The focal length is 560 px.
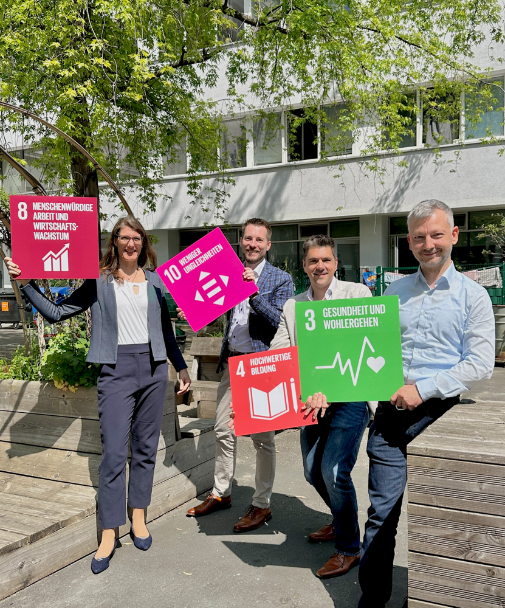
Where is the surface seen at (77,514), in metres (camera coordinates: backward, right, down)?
(-3.55, -1.11, 1.33)

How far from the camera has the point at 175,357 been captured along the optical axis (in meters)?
4.07

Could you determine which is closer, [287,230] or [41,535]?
[41,535]

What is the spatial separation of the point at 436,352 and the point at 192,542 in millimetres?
2239

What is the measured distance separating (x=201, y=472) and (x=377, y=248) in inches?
536

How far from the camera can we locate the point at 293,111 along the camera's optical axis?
16.9 meters

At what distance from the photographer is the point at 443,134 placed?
1560cm

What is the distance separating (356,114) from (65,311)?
26.7 feet

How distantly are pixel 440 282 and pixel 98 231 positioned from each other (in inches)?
102

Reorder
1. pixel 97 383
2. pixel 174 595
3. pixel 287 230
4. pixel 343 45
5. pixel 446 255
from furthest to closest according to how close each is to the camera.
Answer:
pixel 287 230, pixel 343 45, pixel 97 383, pixel 174 595, pixel 446 255

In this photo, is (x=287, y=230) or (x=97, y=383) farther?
(x=287, y=230)

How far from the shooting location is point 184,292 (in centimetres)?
385

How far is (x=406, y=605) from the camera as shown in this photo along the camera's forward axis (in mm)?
2758

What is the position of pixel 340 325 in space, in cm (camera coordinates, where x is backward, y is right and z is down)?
(-280, 44, 11)

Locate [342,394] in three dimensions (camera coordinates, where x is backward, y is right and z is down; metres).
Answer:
(-2.80, 0.45, 0.45)

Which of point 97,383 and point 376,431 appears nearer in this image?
point 376,431

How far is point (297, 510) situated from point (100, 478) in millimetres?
1631

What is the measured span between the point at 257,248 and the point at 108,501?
1954mm

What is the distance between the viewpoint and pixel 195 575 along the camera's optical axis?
3.36 m

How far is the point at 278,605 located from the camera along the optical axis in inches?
119

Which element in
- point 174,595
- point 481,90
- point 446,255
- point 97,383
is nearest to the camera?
point 446,255

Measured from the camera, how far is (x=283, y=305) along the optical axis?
396 cm

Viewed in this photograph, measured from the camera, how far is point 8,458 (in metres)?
4.40
